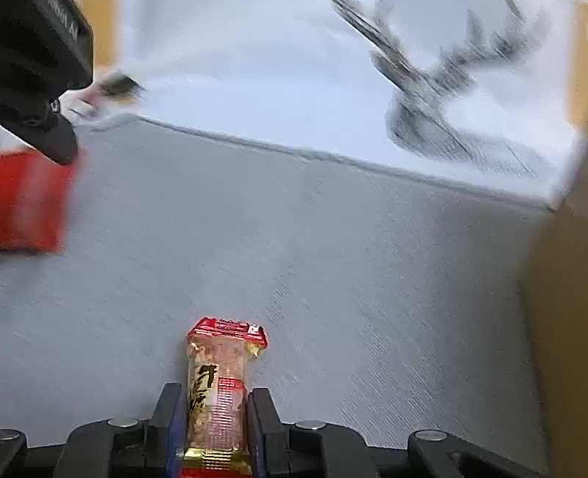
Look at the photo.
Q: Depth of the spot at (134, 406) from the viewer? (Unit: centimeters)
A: 18.7 centimeters
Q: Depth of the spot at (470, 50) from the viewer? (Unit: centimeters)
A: 40.7 centimeters
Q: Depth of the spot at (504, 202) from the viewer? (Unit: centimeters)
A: 31.6 centimeters
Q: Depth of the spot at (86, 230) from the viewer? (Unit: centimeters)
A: 26.1 centimeters
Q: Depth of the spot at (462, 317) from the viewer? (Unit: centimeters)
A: 24.1 centimeters
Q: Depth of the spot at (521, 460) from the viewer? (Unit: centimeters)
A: 18.4 centimeters
